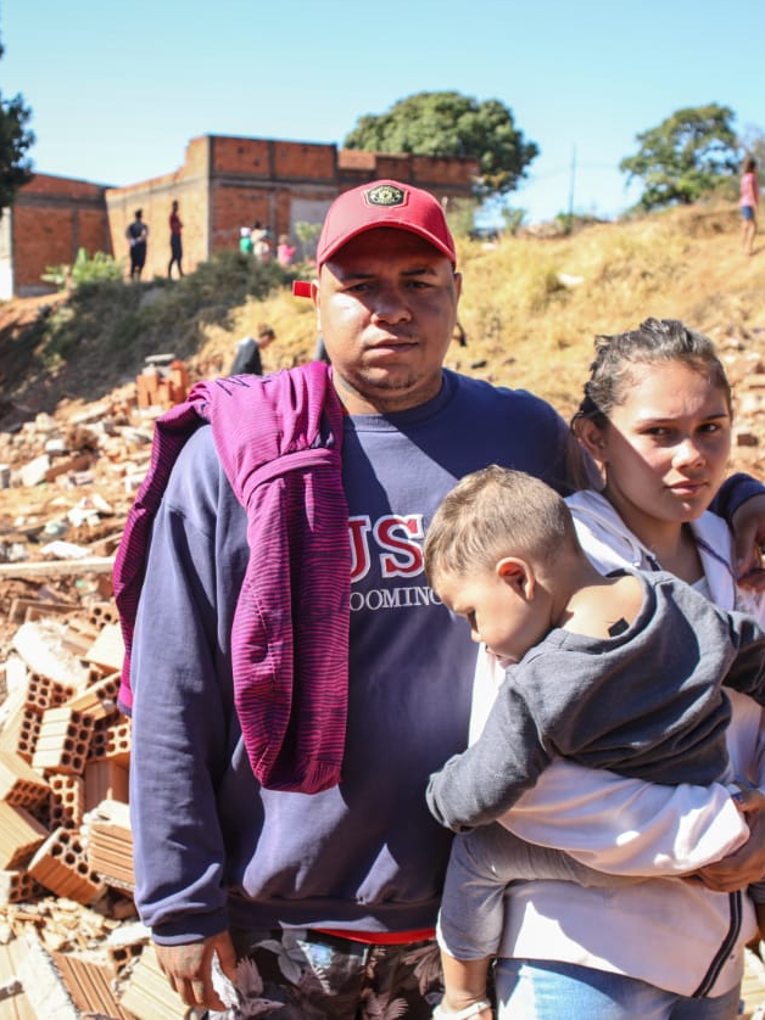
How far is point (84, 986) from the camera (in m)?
2.875
